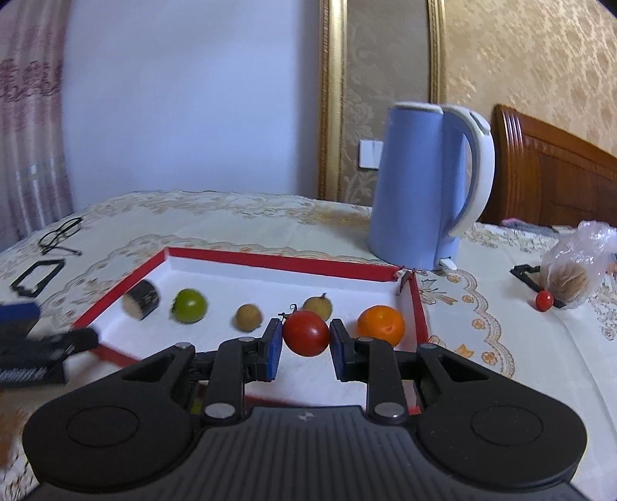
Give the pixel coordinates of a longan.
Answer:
(317, 305)

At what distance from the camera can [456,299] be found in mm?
324

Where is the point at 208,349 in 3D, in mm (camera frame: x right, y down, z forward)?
(-90, 86, 250)

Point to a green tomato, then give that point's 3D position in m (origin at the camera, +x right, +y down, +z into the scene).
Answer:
(189, 305), at (-0.115, 0.048, 0.269)

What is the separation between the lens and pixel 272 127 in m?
0.948

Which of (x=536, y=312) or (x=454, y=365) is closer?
(x=454, y=365)

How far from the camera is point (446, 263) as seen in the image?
0.375 metres

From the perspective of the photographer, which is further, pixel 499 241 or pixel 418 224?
pixel 499 241

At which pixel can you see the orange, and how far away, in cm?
[381, 325], 24.0 cm

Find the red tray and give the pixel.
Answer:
(269, 262)

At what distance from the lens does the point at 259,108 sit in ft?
3.015

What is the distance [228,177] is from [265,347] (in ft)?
3.374

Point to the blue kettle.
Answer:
(428,185)

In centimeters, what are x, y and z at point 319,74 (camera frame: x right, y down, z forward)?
(4.6, -58.2, 78.5)

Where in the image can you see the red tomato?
(306, 333)

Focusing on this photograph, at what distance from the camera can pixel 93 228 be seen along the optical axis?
54.4 centimetres

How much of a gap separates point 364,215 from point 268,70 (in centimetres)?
66.8

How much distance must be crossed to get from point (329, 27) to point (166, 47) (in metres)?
0.635

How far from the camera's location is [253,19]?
2.499 feet

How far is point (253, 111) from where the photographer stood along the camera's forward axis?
3.038ft

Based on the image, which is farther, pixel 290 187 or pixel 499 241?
pixel 290 187

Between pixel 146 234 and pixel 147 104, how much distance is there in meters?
0.764

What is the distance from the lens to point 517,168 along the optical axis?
2.549 ft
